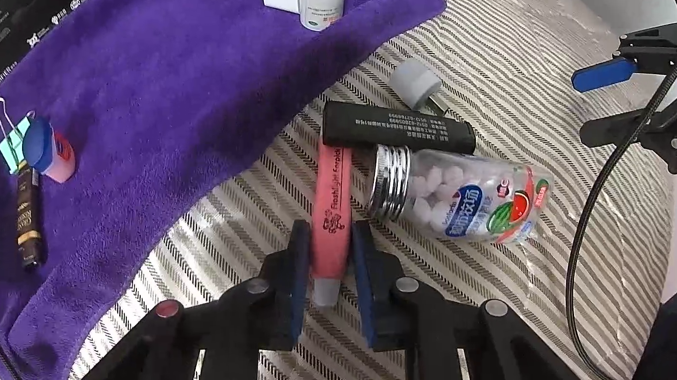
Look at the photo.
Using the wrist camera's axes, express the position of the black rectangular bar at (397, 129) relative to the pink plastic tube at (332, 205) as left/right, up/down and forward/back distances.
Right 29 millimeters, then up 33 millimeters, then forward 9 millimeters
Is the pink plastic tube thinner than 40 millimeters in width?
Yes
